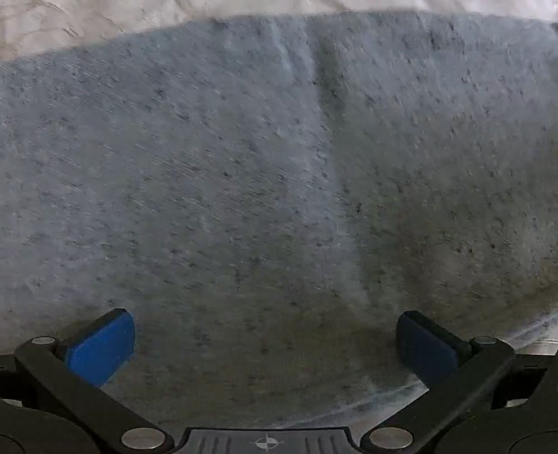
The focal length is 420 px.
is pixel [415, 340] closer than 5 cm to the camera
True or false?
False
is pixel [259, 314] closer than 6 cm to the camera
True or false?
False
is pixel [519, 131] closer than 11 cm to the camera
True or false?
False
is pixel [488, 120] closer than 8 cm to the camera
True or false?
False
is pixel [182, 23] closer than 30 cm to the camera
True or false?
True
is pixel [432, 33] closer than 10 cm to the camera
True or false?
False
